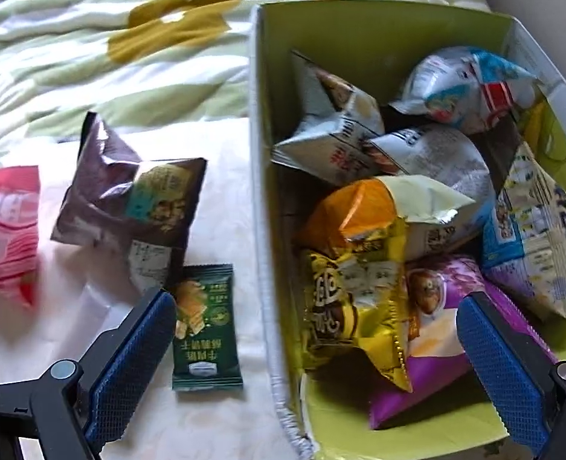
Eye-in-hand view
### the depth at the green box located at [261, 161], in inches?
7.8 inches.

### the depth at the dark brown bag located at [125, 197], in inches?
9.3 inches.

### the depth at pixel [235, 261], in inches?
11.8 inches.

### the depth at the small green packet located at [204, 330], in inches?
10.5 inches.

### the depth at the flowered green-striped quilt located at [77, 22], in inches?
26.1 inches.

